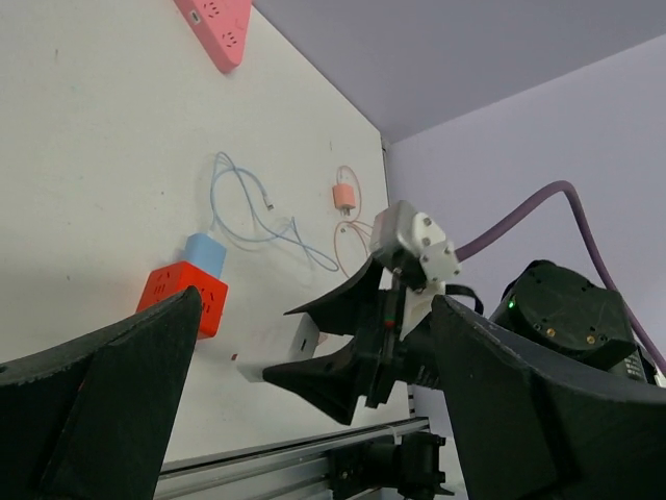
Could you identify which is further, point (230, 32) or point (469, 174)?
point (469, 174)

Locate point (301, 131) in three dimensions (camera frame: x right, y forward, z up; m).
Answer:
(-0.055, 0.739, 0.219)

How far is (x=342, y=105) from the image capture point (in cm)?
90.5

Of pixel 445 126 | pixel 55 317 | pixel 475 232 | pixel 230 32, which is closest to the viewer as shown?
pixel 55 317

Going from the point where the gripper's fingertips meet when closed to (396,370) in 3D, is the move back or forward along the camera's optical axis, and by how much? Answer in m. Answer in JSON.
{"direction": "forward", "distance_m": 0.129}

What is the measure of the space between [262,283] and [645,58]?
2.899ft

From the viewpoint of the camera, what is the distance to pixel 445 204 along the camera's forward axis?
3.270 ft

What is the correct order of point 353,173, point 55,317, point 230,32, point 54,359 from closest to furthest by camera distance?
point 54,359
point 55,317
point 230,32
point 353,173

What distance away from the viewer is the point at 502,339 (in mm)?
100

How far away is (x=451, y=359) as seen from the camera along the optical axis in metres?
0.124

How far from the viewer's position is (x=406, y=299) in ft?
0.902

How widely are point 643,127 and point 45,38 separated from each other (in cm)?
97.4

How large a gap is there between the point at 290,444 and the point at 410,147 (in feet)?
2.673

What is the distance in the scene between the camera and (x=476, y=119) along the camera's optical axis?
999 millimetres

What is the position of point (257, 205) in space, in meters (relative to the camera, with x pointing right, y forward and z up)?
(-0.107, 0.592, 0.068)

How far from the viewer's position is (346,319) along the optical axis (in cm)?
35.5

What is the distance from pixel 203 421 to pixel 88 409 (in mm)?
400

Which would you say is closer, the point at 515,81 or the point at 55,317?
the point at 55,317

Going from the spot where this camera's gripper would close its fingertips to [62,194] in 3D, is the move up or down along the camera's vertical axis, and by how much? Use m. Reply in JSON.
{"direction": "up", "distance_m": 0.071}

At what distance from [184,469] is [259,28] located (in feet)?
2.193

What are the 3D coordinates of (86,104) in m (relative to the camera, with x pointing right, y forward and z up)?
(-0.248, 0.408, 0.150)

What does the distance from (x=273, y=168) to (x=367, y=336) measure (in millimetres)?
438

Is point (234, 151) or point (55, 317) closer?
point (55, 317)

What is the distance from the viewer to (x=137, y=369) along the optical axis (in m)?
0.102

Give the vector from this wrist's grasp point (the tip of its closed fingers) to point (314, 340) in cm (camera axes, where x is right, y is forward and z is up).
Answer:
(-0.9, 21.0, -5.9)

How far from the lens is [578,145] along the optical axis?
2.790 ft

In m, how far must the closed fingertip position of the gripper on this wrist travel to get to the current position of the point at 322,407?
0.202
